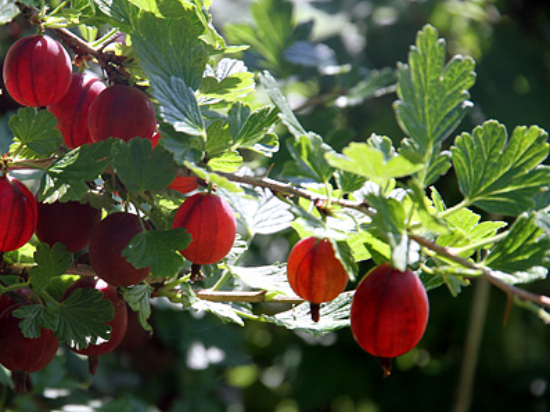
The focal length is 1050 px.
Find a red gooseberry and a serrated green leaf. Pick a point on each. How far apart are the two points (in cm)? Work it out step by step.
Red gooseberry: at (388, 313), depth ≈ 23.2 cm
Serrated green leaf: at (432, 94), depth ≈ 23.1 cm
Gap in the image plane ≈ 4.9 cm
Depth gap = 23.2 - 23.1 = 0.1 cm
Distance = √(gap in the image plane² + depth gap²) = √(4.9² + 0.1²) = 4.9 cm
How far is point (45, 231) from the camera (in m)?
0.263
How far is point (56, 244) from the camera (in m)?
0.254
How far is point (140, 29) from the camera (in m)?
0.247
